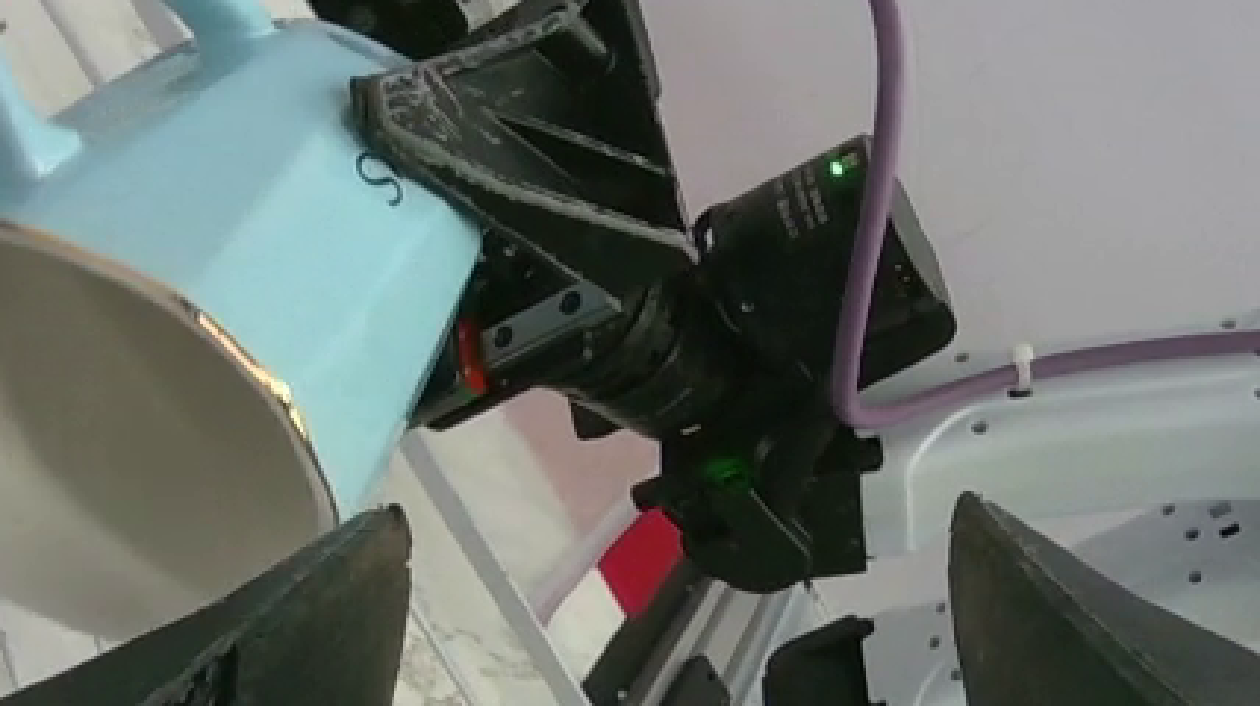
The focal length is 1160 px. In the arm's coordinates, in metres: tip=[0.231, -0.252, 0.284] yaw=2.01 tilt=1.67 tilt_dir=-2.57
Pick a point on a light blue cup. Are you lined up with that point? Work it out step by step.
Light blue cup: pixel (142, 266)
Where the gripper would land if lowered straight down: below the image
Gap right in the image ≈ -0.061 m
Gap up in the image ≈ 0.024 m
Image right, in the arm's axes = (cos(yaw), sin(yaw)) = (cos(2.01), sin(2.01)) = (-0.425, 0.905)
Image up, in the arm's axes = (-sin(yaw), cos(yaw)) = (-0.905, -0.425)
Move = gap right × image right + gap up × image up = -0.061 × (-0.425, 0.905) + 0.024 × (-0.905, -0.425) = (0.004, -0.065) m
New position = tip + move = (0.231, -0.252) + (0.004, -0.065) = (0.235, -0.317) m
Length of the move = √(0.004² + (-0.065)²) = 0.065 m
Lined up (within 0.02 m)? 0.065 ≥ 0.02, so no
